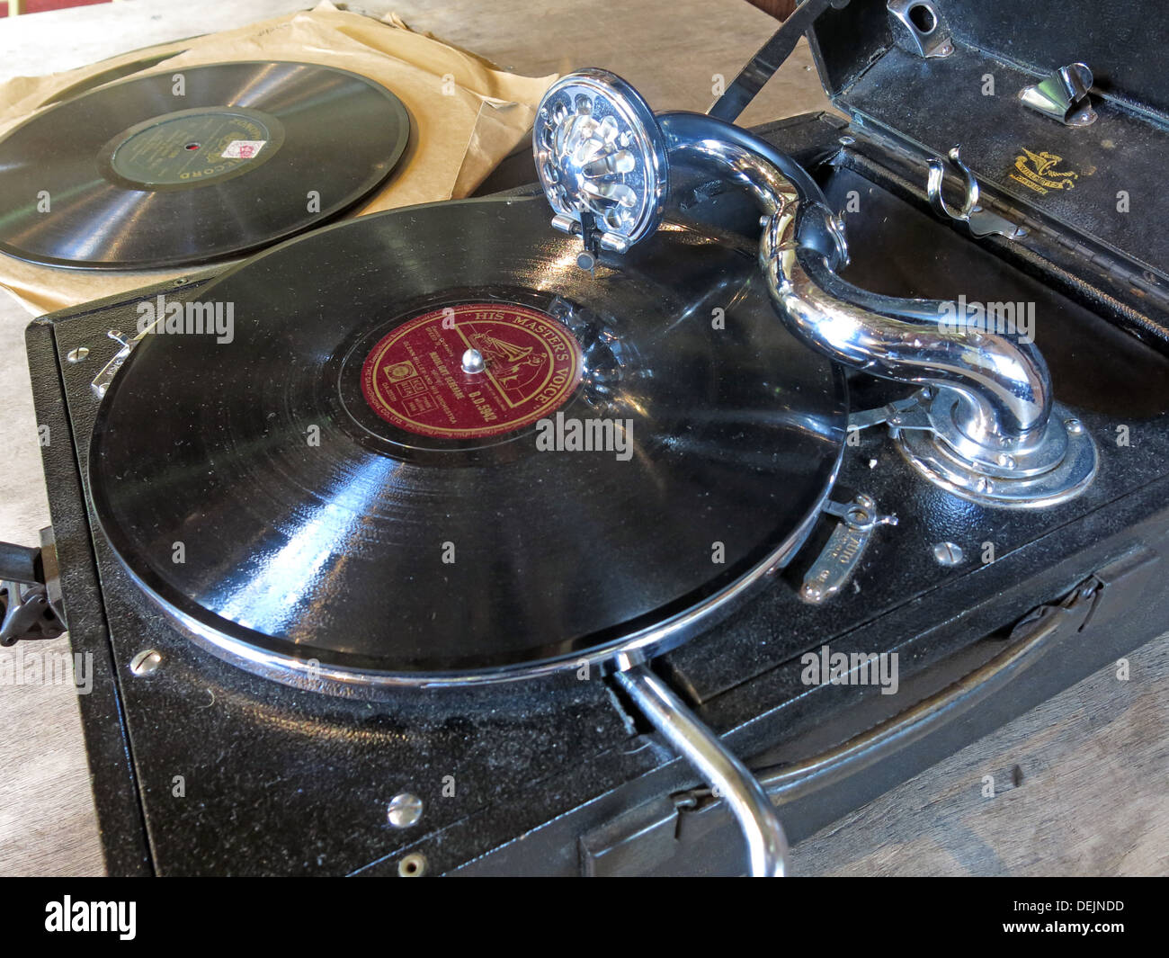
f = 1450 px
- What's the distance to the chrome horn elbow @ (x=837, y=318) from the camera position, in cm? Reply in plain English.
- Looking through the camera, the chrome horn elbow @ (x=837, y=318) is about 44.6 cm away.
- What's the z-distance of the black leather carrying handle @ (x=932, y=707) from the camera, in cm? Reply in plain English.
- The z-distance from the camera to the black leather carrying handle @ (x=932, y=707) is 42.6 cm.
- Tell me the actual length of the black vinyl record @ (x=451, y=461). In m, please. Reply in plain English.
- Measured along its longest side, the black vinyl record @ (x=451, y=461) is about 0.237 m.
